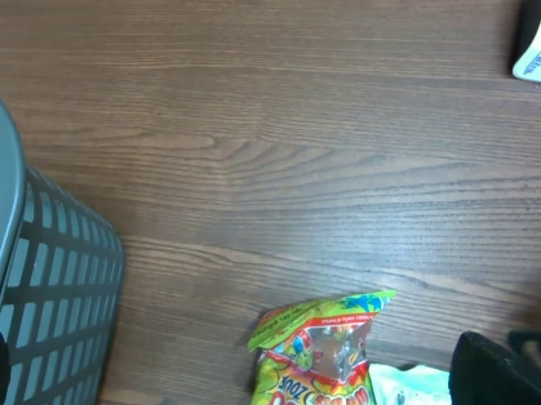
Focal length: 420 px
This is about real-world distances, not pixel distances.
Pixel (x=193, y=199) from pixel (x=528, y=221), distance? 34.6 cm
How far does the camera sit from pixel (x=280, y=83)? 48.8 cm
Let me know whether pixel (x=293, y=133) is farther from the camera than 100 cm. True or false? false
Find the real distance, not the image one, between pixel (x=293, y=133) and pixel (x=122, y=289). 25.7 cm
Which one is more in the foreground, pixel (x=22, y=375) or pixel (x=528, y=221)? pixel (x=22, y=375)
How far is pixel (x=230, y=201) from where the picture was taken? 46.4 cm
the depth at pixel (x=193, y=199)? 46.6 cm
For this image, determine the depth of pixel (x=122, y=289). 44.3 cm
